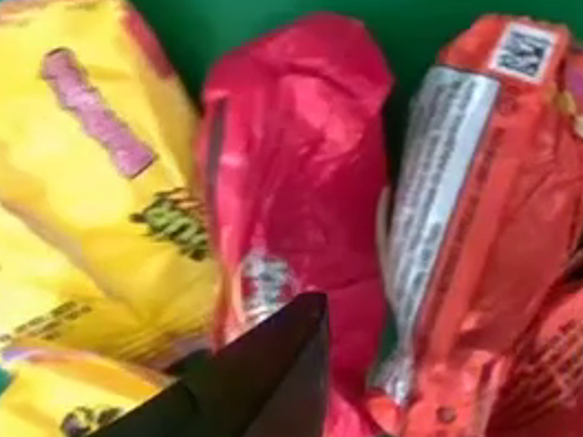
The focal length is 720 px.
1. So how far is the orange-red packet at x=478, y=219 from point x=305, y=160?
Roughly 2.8 cm.
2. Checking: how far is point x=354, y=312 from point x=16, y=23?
It comes to 7.2 cm.
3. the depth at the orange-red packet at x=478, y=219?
Depth: 10.7 cm.
